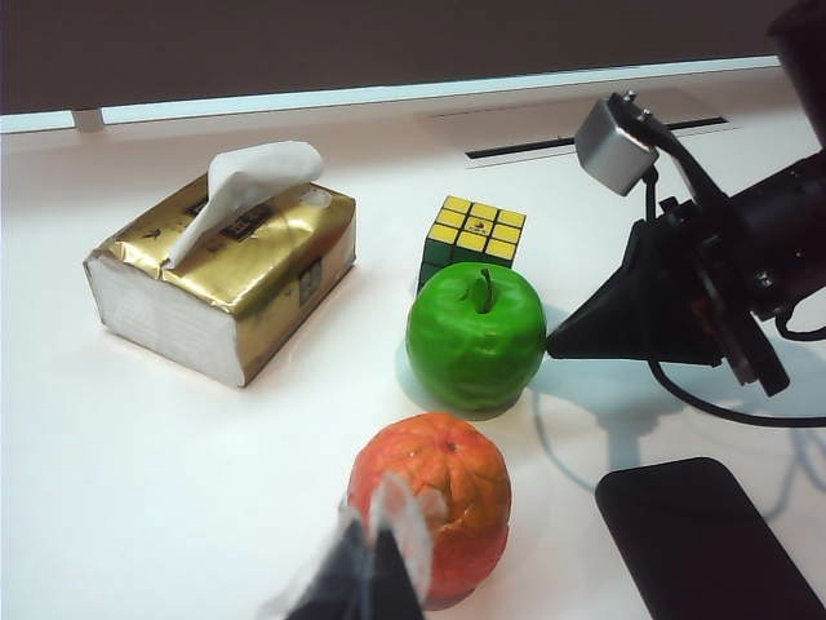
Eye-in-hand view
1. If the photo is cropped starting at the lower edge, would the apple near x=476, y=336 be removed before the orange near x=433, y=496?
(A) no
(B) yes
A
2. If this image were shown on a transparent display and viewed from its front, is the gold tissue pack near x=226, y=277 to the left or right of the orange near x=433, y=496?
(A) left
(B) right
A
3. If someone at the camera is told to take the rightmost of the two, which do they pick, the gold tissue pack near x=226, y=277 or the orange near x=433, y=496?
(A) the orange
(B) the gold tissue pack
A
